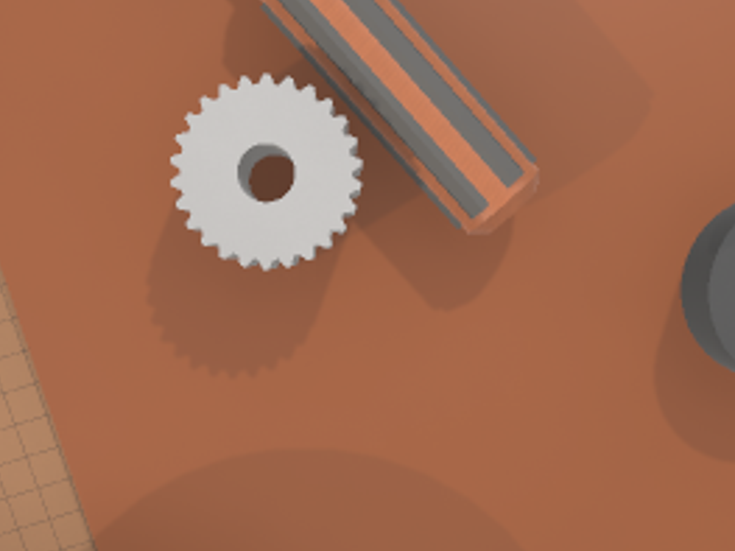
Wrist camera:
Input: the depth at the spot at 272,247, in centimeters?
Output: Estimated at 20.4 cm.
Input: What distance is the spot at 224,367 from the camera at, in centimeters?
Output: Roughly 22.8 cm from the viewpoint.
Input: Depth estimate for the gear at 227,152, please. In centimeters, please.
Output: The gear at 227,152 sits about 20.3 cm away.
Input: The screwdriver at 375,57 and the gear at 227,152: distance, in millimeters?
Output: 36 mm
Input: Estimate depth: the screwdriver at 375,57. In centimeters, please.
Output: 20.6 cm.
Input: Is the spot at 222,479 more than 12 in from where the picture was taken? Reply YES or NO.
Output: NO
